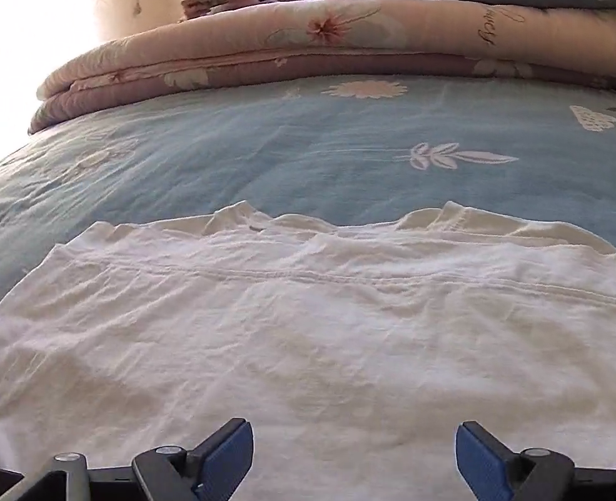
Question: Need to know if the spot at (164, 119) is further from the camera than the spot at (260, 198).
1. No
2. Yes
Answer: 2.

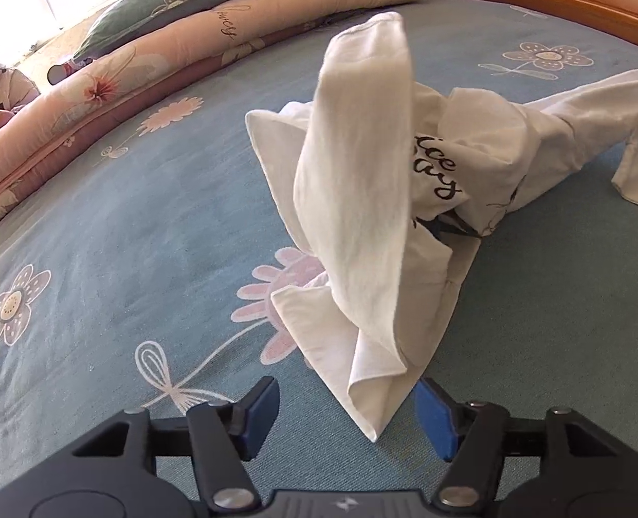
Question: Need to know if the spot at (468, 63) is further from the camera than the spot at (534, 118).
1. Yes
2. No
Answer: 1.

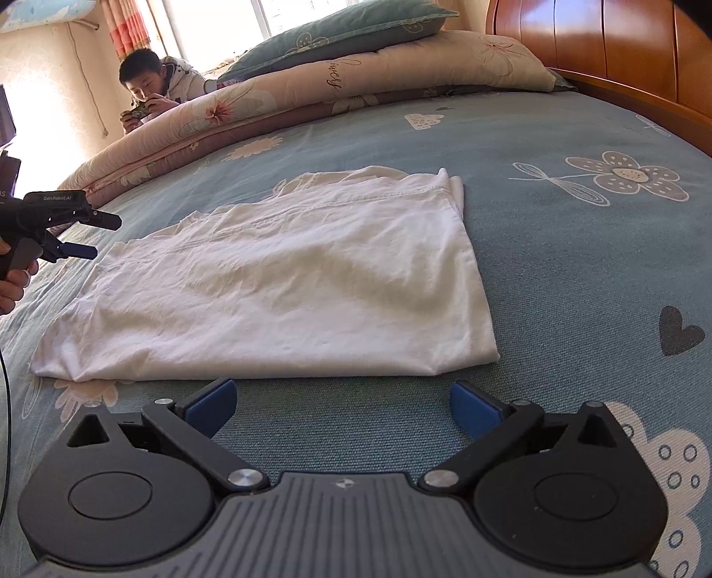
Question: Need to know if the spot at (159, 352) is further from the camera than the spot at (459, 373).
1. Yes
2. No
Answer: 1.

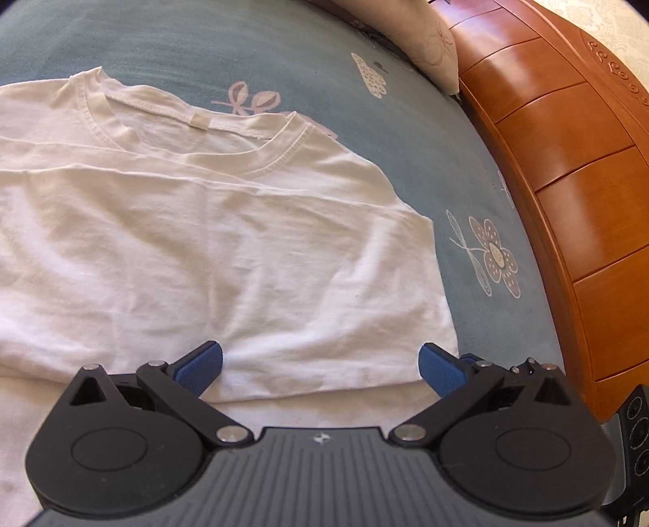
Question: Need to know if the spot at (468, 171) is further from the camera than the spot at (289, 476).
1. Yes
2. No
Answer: 1.

